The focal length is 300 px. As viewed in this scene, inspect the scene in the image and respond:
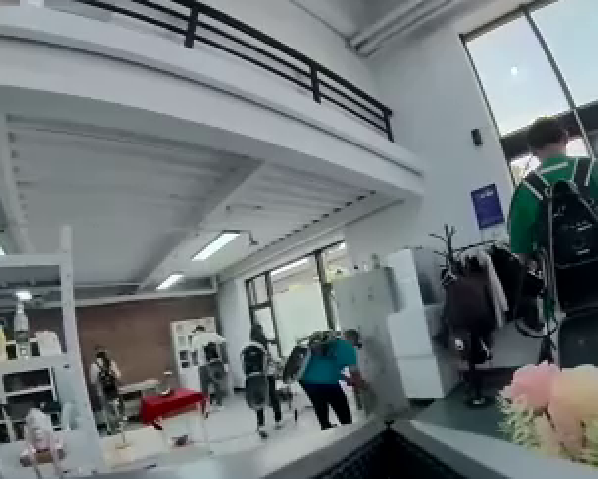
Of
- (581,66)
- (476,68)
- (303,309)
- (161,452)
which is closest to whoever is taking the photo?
(161,452)

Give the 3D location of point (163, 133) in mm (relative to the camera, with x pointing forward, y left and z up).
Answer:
(1878, 856, 652)

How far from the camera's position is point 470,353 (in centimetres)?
213.1

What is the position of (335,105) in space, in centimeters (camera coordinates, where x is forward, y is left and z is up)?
(324.0, -34.8, 148.3)

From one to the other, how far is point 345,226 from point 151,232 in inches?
103.42

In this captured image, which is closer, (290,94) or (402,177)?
(290,94)

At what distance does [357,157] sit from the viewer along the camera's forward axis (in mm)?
2730

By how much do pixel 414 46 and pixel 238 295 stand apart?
16.834ft

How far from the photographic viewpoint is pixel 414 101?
11.741 ft

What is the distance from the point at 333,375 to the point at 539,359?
2.076 metres

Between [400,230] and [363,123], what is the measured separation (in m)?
1.396

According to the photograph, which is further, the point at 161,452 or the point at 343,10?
the point at 343,10

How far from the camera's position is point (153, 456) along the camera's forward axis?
1.646m

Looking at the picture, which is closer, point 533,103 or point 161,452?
point 161,452

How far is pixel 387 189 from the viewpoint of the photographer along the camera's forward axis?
3.135m

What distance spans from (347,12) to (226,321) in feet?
18.674

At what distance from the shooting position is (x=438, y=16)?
333.6cm

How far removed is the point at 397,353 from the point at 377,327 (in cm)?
41.6

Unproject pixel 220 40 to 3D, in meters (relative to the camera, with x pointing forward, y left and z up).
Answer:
(2.457, 0.745, 1.687)

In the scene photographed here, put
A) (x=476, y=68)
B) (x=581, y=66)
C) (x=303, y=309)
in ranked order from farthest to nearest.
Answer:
(x=303, y=309), (x=476, y=68), (x=581, y=66)

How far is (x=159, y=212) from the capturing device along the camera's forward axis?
3492 millimetres

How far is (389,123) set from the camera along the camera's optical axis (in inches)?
149.74

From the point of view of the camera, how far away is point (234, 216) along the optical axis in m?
3.975
